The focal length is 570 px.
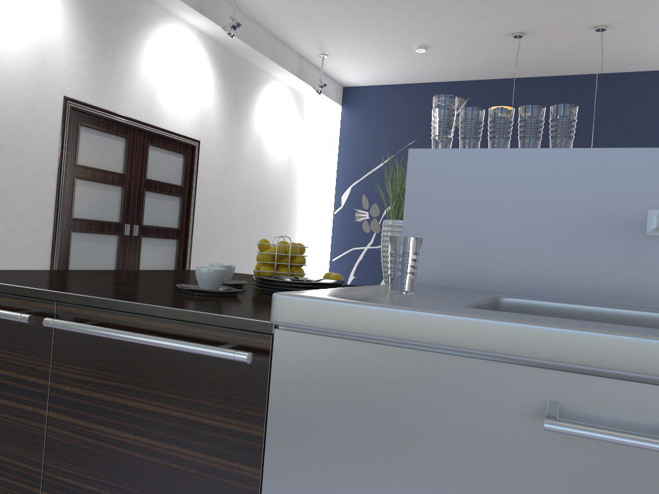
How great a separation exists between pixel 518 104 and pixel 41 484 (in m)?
7.58

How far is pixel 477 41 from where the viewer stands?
6534mm

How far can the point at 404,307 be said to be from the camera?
2.93ft

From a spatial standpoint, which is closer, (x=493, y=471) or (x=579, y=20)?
(x=493, y=471)

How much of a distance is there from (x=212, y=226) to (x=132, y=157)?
140 centimetres

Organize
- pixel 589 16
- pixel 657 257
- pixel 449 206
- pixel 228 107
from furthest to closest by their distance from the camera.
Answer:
pixel 228 107
pixel 589 16
pixel 449 206
pixel 657 257

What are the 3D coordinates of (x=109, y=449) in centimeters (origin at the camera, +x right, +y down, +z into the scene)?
(-45, 41, 116)

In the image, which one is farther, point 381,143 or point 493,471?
point 381,143

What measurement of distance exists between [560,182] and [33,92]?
164 inches

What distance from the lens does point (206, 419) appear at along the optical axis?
1062 millimetres

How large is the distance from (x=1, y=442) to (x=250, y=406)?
676 millimetres

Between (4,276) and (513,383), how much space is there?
1.31 m

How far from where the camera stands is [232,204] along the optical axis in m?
6.82

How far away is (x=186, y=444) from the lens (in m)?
1.08

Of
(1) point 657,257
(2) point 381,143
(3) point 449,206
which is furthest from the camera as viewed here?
(2) point 381,143

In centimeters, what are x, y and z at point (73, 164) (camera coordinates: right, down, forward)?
(-213, -69, 474)

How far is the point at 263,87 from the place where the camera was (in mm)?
7277

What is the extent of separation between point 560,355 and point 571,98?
7487mm

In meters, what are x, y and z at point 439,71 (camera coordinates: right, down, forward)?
(1.48, -2.37, 7.70)

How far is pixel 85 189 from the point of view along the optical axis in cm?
490

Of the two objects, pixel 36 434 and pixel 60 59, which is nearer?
pixel 36 434

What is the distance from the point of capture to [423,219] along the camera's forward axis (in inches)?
64.0

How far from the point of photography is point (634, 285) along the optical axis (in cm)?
140
